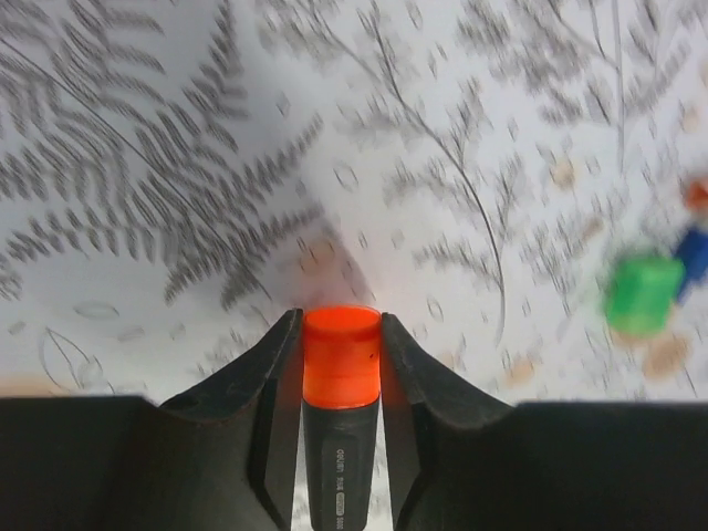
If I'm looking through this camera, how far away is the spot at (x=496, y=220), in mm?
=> 167 mm from the camera.
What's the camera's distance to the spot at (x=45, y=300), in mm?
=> Roughly 136 mm.
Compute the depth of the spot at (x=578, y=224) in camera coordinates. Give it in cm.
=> Somewhere near 17.8 cm.
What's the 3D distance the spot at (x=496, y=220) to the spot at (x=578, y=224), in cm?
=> It's about 4.0 cm.
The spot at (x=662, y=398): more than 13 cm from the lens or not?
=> yes
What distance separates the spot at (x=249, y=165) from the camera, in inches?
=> Somewhere near 5.3 in.
